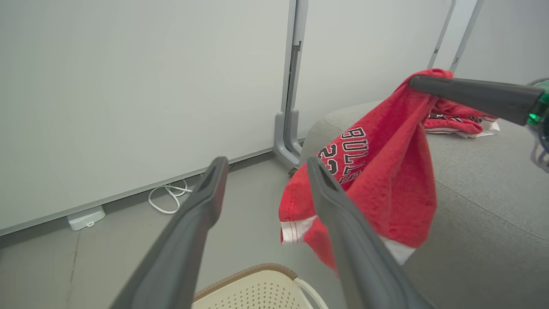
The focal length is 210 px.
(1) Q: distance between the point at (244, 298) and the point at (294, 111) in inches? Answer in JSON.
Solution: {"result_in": 26.5}
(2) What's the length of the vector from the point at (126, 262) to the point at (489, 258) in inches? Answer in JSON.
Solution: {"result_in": 30.0}
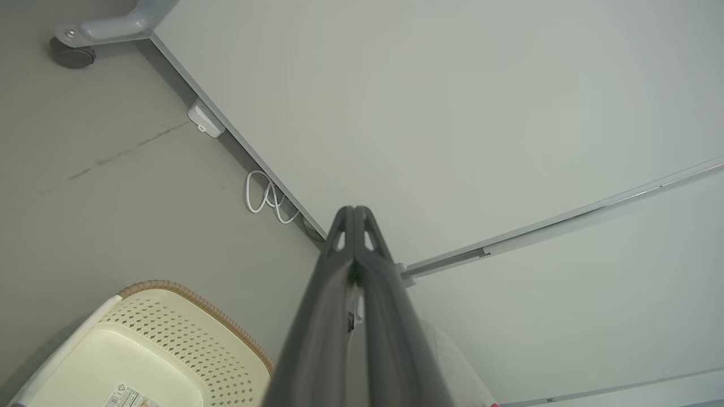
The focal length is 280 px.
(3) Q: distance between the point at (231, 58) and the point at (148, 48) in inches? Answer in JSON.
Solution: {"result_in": 9.7}
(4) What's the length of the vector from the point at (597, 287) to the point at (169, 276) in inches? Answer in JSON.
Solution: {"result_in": 48.0}
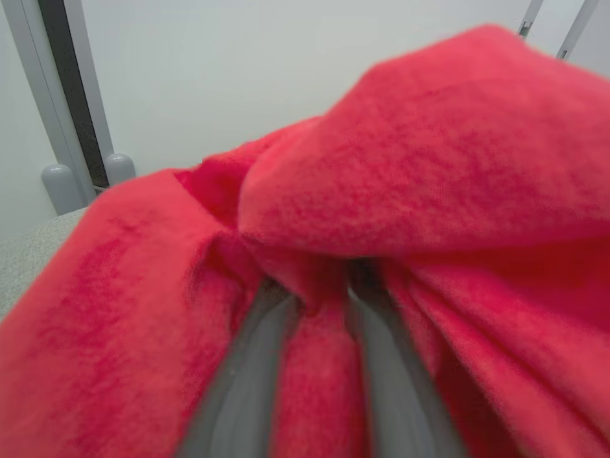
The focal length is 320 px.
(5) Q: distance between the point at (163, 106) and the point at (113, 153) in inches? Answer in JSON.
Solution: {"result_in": 4.0}
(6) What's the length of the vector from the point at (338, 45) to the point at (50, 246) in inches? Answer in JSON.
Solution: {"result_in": 21.1}
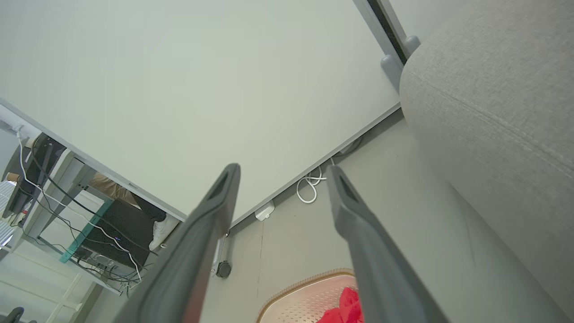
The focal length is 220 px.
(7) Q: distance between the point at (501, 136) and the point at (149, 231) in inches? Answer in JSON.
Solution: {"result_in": 92.9}
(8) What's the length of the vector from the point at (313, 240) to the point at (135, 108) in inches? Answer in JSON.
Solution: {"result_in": 27.6}
